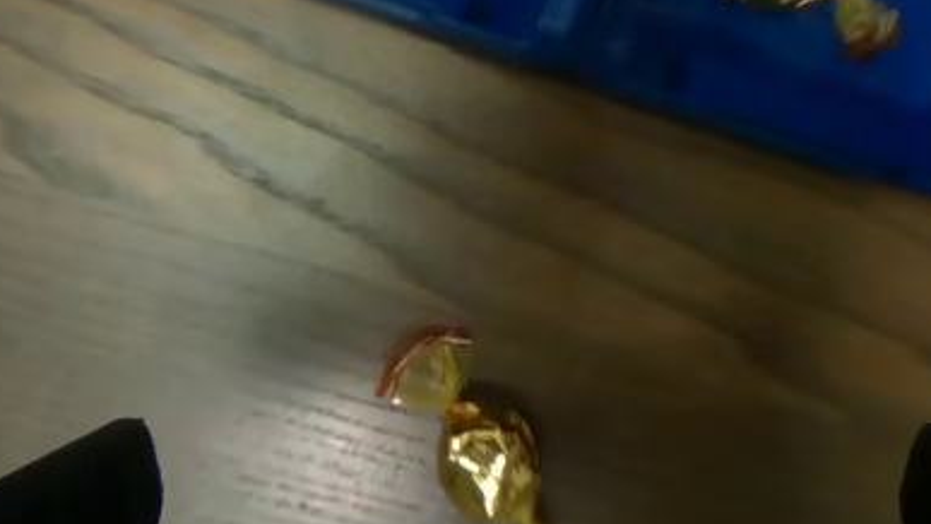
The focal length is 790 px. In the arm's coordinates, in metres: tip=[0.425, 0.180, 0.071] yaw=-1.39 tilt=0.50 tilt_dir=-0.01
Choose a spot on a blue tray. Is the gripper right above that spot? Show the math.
Blue tray: at (737, 92)
Spot straight below the gripper: (502, 311)
Offset right in the picture ~ 0.047 m
Offset up in the picture ~ 0.050 m
Picture right, in the arm's axes = (cos(yaw), sin(yaw)) = (cos(-1.39), sin(-1.39)) = (0.180, -0.984)
Picture up, in the arm's axes = (-sin(yaw), cos(yaw)) = (0.984, 0.180)
Move = offset right * picture right + offset up * picture up = 0.047 * (0.180, -0.984) + 0.050 * (0.984, 0.180) = (0.058, -0.037) m
Goal = tip + move = (0.425, 0.180) + (0.058, -0.037) = (0.483, 0.143) m
Length of the move = sqrt(0.058**2 + (-0.037)**2) = 0.069 m
Lined up (within 0.02 m)? 0.069 >= 0.02, so no
